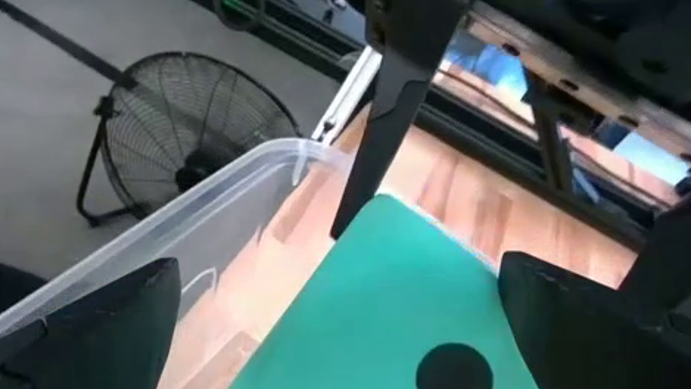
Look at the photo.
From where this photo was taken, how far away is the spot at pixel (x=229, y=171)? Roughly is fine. 0.19 metres
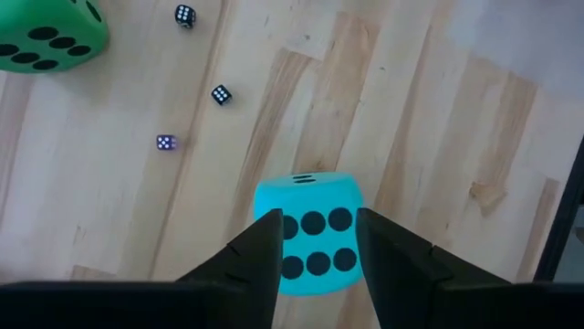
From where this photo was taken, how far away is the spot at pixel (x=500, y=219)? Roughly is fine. 0.30 metres
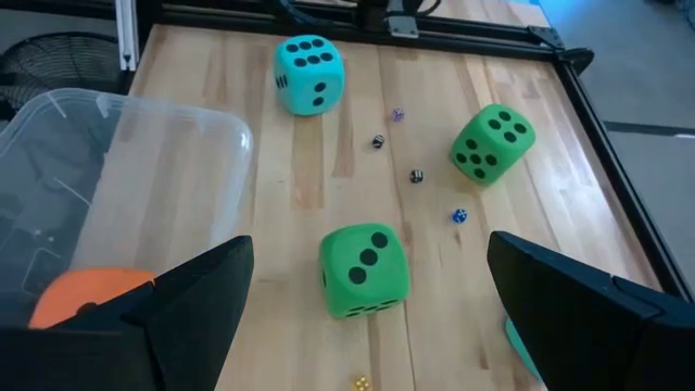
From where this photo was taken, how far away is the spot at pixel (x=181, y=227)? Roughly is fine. 0.41 metres
